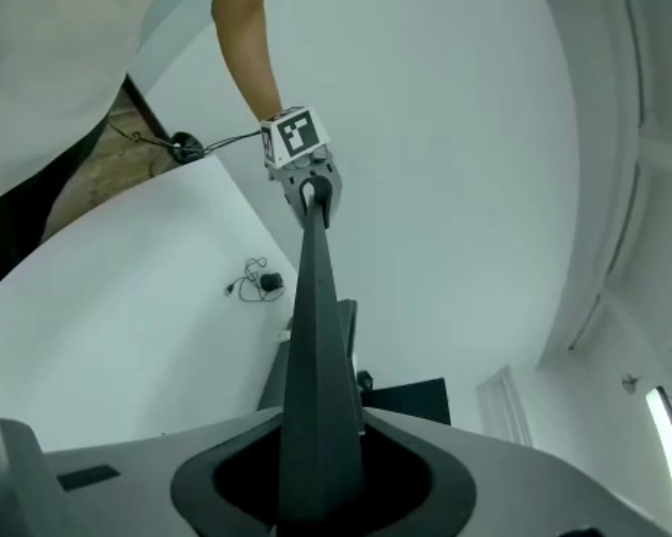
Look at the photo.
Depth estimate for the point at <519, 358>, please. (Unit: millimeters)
About 2196 mm

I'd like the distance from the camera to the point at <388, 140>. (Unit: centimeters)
About 113.8 cm

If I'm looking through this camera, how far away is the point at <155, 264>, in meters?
About 0.393 m

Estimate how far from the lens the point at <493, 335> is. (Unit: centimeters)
About 197.4 cm

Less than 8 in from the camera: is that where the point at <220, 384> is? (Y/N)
N

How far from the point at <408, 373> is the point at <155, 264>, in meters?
About 2.796 m

